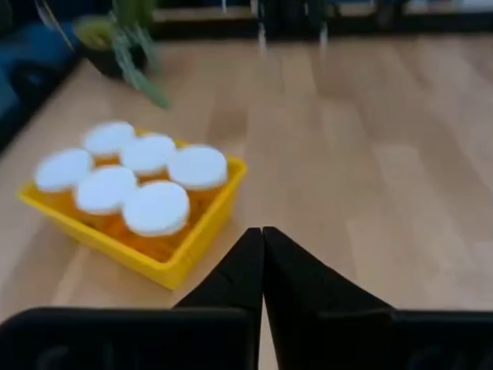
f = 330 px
Query: On the screen, to get to the yellow basket @ (168,272), which vertical direction does the round white cap @ (107,188) need to take?
Result: down
Query: Is the round white cap @ (107,188) over 8 cm across?
Result: nope
Query: Determine whether the yellow basket @ (168,272) must move left or right to become horizontally centred in the image.
Result: right
Query: To get the round white cap @ (107,188) to the horizontal middle of the wrist-camera image, which way does it need to be moved sideways?
Result: right
